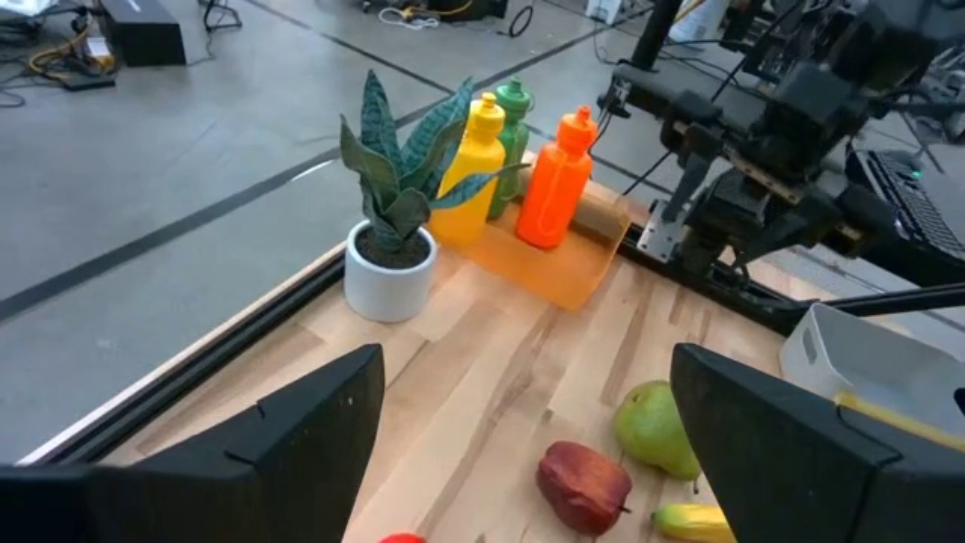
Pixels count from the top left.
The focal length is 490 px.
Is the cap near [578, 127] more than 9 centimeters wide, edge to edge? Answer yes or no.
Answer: No.
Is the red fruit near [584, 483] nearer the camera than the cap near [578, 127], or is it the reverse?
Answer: red fruit
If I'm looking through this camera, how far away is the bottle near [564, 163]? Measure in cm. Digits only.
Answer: 61.9
